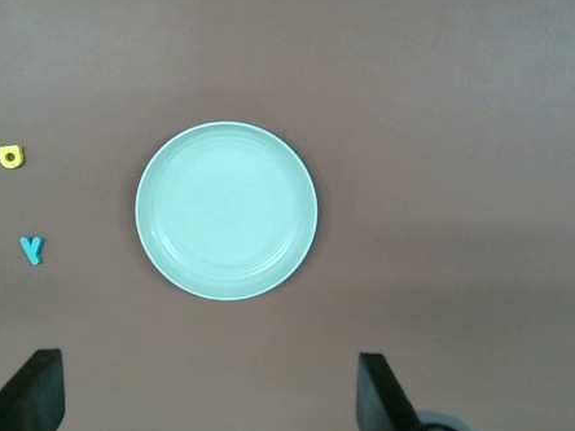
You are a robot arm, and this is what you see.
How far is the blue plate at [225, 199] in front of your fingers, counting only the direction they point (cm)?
40.5

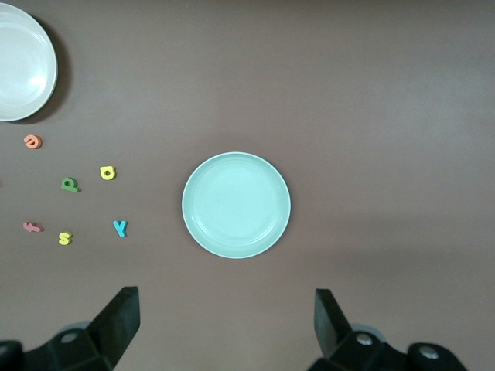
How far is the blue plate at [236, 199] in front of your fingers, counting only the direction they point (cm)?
40.6

